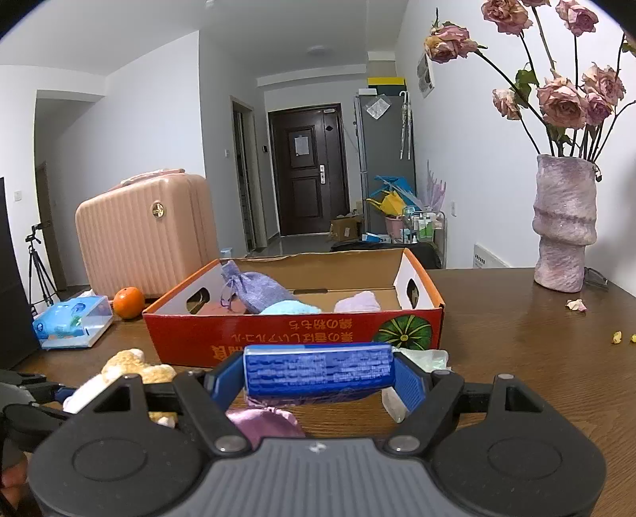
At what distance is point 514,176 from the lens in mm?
876

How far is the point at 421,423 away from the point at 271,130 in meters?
5.015

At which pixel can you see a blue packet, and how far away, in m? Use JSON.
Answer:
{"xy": [318, 368], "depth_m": 0.121}

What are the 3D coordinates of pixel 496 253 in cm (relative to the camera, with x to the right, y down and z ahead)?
(77.4, -14.7, 111.8)

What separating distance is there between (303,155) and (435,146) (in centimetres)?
296.4

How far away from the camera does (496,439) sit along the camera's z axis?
0.051 m

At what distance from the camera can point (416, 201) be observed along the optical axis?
2155 mm

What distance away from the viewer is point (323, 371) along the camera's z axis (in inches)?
4.77

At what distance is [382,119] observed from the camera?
255.0 centimetres

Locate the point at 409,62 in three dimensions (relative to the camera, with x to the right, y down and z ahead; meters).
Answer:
(0.849, -2.114, 2.090)

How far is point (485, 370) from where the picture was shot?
0.869 feet

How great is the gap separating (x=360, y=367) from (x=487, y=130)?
1354 millimetres

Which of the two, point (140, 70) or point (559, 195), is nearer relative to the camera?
point (559, 195)

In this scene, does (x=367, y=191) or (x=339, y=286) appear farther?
(x=367, y=191)

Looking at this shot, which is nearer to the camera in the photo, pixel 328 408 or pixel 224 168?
pixel 328 408

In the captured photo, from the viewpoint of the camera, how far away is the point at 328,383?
0.394 feet

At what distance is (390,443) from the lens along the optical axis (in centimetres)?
5.7

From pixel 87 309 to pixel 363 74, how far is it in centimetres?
470.4
